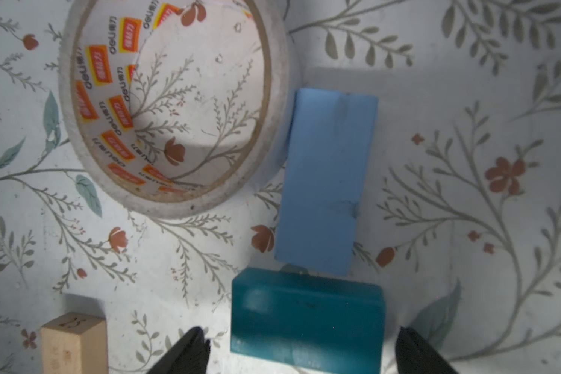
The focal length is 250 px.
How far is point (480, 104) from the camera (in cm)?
9.3
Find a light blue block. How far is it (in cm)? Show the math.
Position in the image: (327, 179)
Edges: (285, 174), (363, 187)
Size in pixels = sqrt((363 - 285)^2 + (187 - 174)^2) = 79 px
True size ≈ 2.8 cm
Depth = focal length * true size / size in pixels = 250 * 2.8 / 79 = 8.9 cm
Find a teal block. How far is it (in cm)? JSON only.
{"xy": [306, 323], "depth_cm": 9.6}
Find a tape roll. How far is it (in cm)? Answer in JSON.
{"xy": [172, 104], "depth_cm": 11.6}
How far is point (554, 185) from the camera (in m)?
0.091
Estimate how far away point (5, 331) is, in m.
0.153
